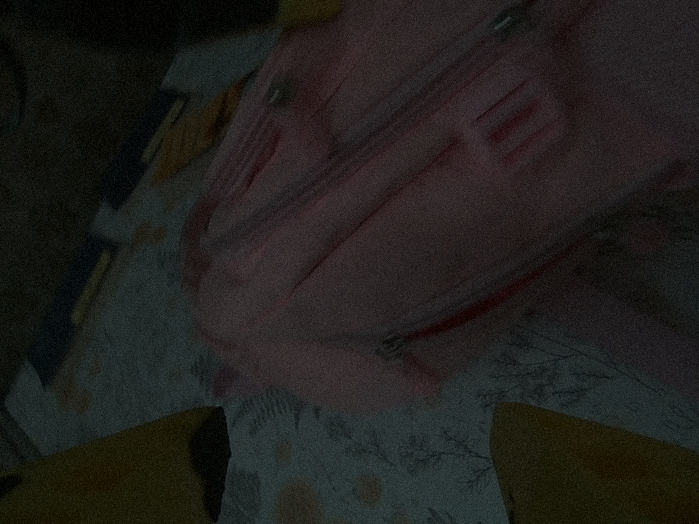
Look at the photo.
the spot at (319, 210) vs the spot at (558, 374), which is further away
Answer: the spot at (558, 374)
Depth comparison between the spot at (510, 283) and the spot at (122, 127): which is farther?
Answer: the spot at (122, 127)
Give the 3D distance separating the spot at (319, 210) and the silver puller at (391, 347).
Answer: roughly 64 mm
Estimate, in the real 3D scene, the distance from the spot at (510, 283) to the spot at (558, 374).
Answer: roughly 96 mm
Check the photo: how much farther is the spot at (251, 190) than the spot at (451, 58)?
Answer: roughly 28 mm
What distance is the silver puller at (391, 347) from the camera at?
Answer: roughly 179 mm
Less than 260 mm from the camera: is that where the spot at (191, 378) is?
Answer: no
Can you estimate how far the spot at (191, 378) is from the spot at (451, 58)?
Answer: roughly 346 mm
